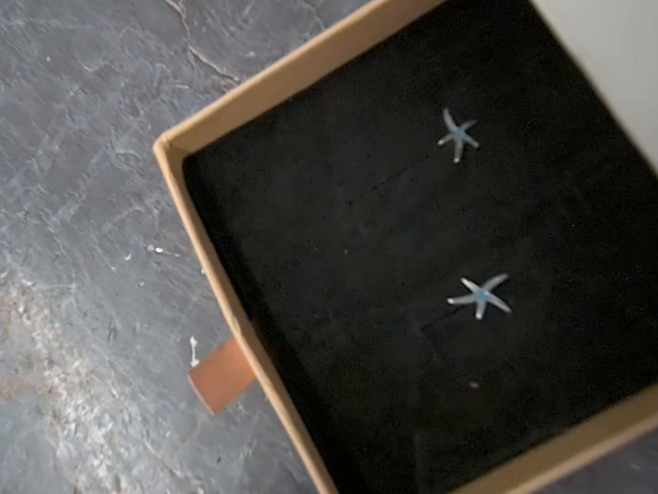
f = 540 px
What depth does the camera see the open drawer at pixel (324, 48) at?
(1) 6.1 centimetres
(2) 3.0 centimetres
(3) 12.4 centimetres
3
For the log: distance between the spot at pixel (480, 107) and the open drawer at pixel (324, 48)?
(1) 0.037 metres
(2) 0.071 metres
1
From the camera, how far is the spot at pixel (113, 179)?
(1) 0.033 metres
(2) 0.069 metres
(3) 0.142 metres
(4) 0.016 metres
3
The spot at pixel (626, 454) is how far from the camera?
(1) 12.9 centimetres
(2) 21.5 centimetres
1
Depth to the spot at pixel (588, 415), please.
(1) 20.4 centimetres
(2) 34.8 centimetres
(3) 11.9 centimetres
3
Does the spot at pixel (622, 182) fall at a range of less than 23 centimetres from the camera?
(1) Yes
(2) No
1
